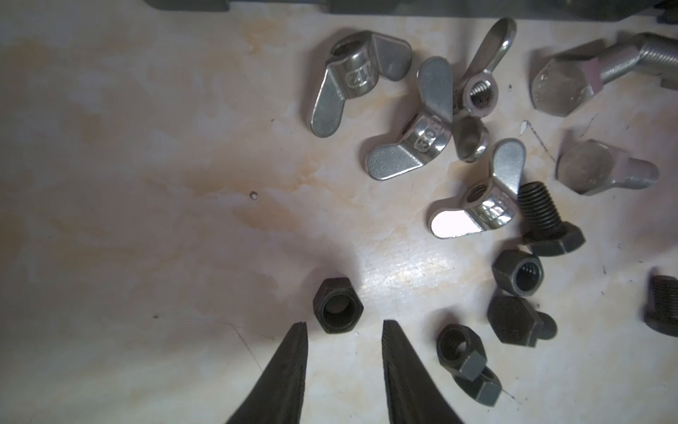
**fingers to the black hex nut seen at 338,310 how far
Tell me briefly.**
approx 0.7 inches

